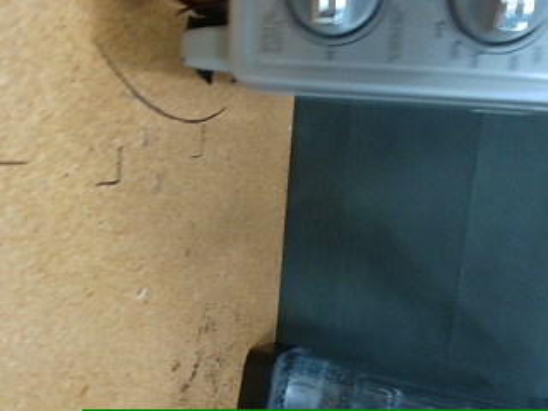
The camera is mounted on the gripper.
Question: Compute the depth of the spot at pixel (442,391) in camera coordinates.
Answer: Maybe 51.2 cm.

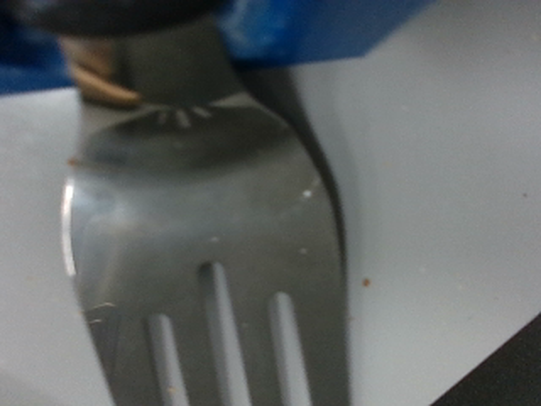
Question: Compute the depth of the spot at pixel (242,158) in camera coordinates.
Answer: Maybe 7.4 cm.

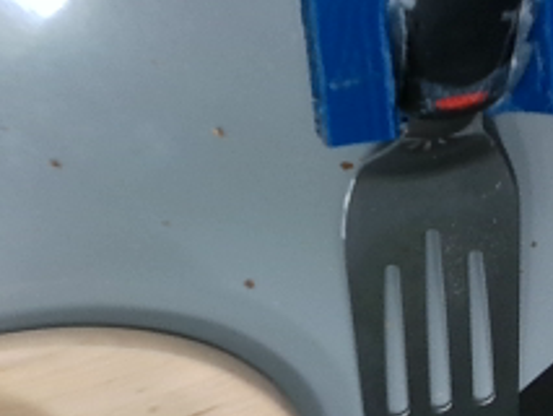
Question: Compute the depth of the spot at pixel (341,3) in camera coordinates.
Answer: Maybe 12.8 cm.

